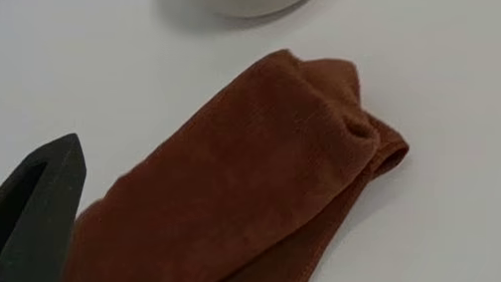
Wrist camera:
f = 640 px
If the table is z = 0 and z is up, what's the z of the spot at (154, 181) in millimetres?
About 38 mm
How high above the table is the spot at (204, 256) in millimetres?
About 34 mm
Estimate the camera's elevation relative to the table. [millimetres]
About 276 mm
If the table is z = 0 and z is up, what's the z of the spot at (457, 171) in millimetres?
About 0 mm
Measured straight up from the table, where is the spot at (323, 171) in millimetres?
About 35 mm
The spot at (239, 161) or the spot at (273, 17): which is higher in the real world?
The spot at (239, 161)
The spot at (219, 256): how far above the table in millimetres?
About 31 mm
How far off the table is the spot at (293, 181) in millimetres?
About 35 mm
